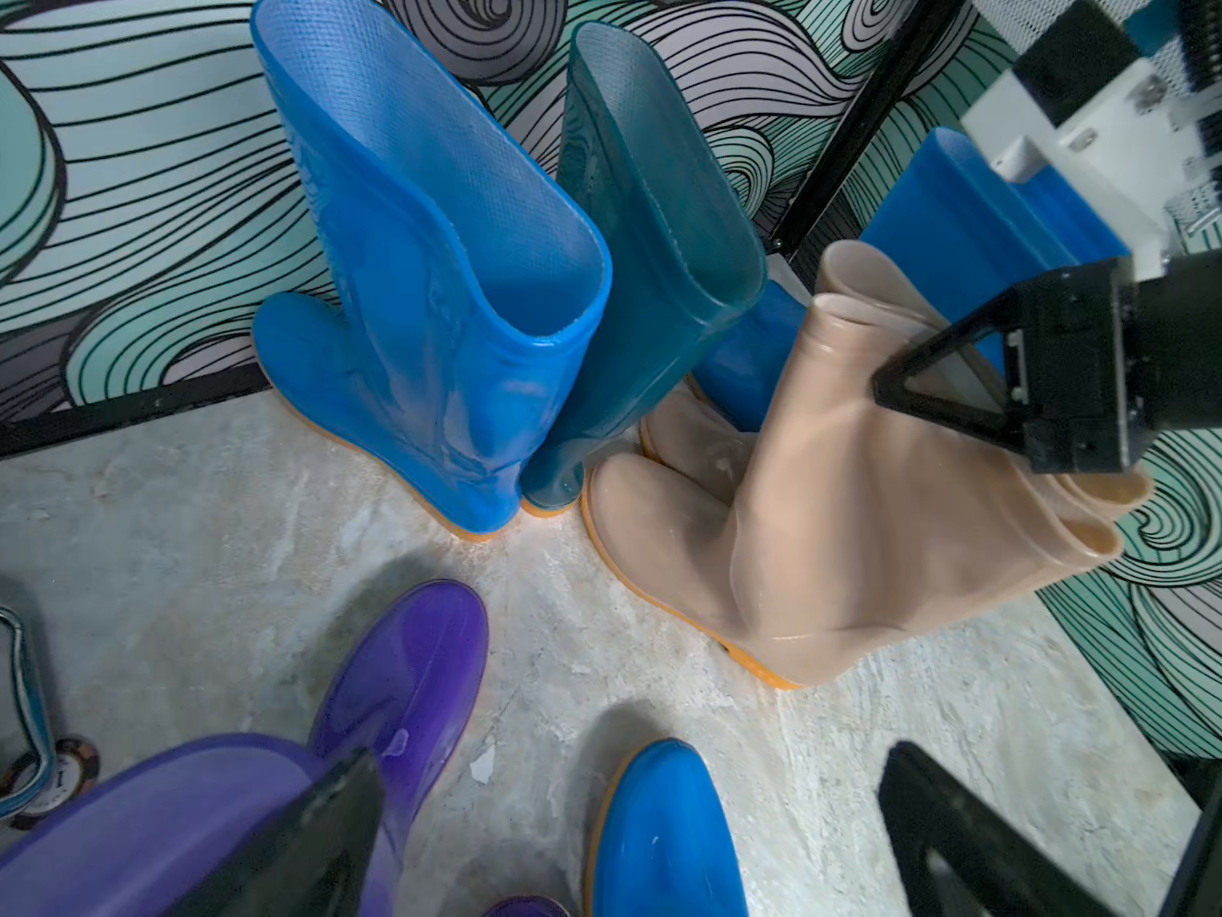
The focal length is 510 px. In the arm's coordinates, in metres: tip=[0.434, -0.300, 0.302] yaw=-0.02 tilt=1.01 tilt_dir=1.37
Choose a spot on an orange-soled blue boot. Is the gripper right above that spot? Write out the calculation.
Orange-soled blue boot: pixel (665, 864)
Going straight down, the gripper lands at: (511, 773)
Gap right in the picture ~ 0.090 m
Gap up in the picture ~ -0.044 m
Picture right, in the arm's axes = (cos(yaw), sin(yaw)) = (cos(-0.02), sin(-0.02)) = (1.000, -0.020)
Picture up, in the arm's axes = (-sin(yaw), cos(yaw)) = (0.020, 1.000)
Move = gap right * picture right + gap up * picture up = 0.090 * (1.000, -0.020) + (-0.044) * (0.020, 1.000) = (0.089, -0.046) m
Goal = tip + move = (0.434, -0.300) + (0.089, -0.046) = (0.523, -0.346) m
Length of the move = sqrt(0.089**2 + (-0.046)**2) = 0.100 m
Lined up (within 0.02 m)? 0.100 >= 0.02, so no
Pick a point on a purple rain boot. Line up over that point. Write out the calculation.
Purple rain boot: pixel (405, 685)
Going straight down, the gripper lands at: (511, 773)
Gap right in the picture ~ -0.070 m
Gap up in the picture ~ 0.042 m
Picture right, in the arm's axes = (cos(yaw), sin(yaw)) = (cos(-0.02), sin(-0.02)) = (1.000, -0.020)
Picture up, in the arm's axes = (-sin(yaw), cos(yaw)) = (0.020, 1.000)
Move = gap right * picture right + gap up * picture up = -0.070 * (1.000, -0.020) + 0.042 * (0.020, 1.000) = (-0.069, 0.043) m
Goal = tip + move = (0.434, -0.300) + (-0.069, 0.043) = (0.365, -0.257) m
Length of the move = sqrt((-0.069)**2 + 0.043**2) = 0.081 m
Lined up before moving (within 0.02 m)? 0.081 >= 0.02, so no
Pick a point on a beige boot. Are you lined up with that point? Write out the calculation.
Beige boot: pixel (884, 526)
Going straight down, the gripper lands at: (511, 773)
Gap right in the picture ~ 0.172 m
Gap up in the picture ~ 0.107 m
Picture right, in the arm's axes = (cos(yaw), sin(yaw)) = (cos(-0.02), sin(-0.02)) = (1.000, -0.020)
Picture up, in the arm's axes = (-sin(yaw), cos(yaw)) = (0.020, 1.000)
Move = gap right * picture right + gap up * picture up = 0.172 * (1.000, -0.020) + 0.107 * (0.020, 1.000) = (0.174, 0.104) m
Goal = tip + move = (0.434, -0.300) + (0.174, 0.104) = (0.608, -0.196) m
Length of the move = sqrt(0.174**2 + 0.104**2) = 0.203 m
Lined up (within 0.02 m)? 0.203 >= 0.02, so no
